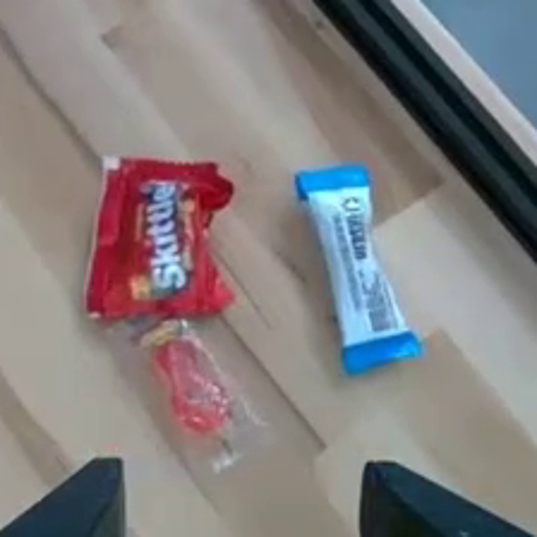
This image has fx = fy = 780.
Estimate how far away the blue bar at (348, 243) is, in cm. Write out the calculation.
Actual span ≈ 9.3 cm
Edge pixels: (325, 168), (385, 363)
Apparent span = sqrt((385 - 325)^2 + (363 - 168)^2) = 204 px
Depth = focal length * actual span / apparent span = 780 * 9.3 / 204 = 35.6 cm
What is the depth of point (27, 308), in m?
0.365
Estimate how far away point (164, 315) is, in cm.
35.2
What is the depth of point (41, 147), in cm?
38.1
